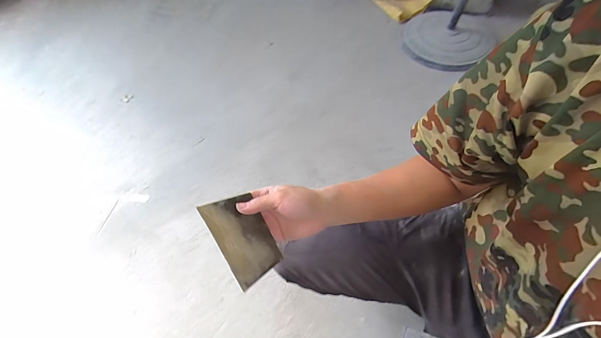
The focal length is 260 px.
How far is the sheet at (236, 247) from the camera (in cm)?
37.1
